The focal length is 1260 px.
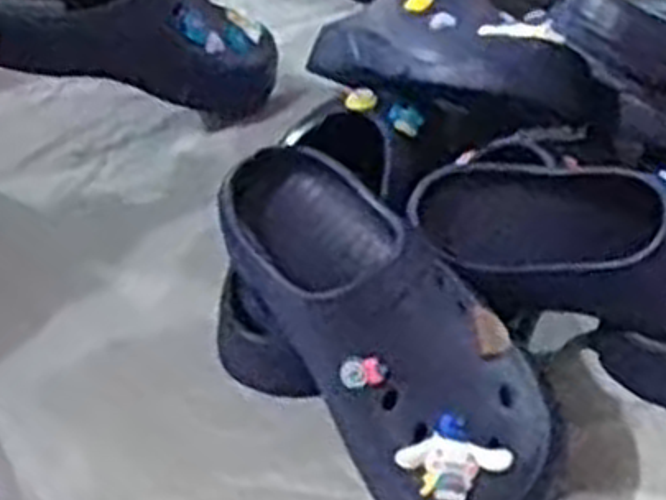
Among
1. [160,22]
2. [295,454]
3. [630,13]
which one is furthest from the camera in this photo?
[160,22]

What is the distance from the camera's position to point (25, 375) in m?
0.791

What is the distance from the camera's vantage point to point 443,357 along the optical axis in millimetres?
682

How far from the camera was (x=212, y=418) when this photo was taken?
75.2 cm

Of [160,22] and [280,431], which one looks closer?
[280,431]

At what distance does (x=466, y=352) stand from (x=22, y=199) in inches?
16.25

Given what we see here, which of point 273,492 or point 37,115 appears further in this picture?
point 37,115

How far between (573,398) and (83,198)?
401 mm

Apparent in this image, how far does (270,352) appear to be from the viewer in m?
0.782

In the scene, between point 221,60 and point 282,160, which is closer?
point 282,160

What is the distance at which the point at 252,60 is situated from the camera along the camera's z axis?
105.3 cm

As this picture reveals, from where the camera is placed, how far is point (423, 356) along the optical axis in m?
0.681

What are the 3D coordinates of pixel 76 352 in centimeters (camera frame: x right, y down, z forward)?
(-16.3, 6.5, 80.4)

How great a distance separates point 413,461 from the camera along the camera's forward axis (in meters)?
0.649

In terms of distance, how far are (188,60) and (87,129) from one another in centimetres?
11.3

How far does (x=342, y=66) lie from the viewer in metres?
0.997

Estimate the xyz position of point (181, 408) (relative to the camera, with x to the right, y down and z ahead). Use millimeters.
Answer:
(-90, 95, 758)

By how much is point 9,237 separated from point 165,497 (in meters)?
0.301

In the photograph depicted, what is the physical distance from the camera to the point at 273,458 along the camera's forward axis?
72.9 cm

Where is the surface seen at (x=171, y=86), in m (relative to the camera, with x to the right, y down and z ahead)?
(-0.127, -0.129, 0.986)

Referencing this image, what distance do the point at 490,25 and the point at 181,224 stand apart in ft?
0.879

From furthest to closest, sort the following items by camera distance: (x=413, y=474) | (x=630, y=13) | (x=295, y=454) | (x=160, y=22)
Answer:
(x=160, y=22), (x=630, y=13), (x=295, y=454), (x=413, y=474)

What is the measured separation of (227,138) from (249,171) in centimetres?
27.5
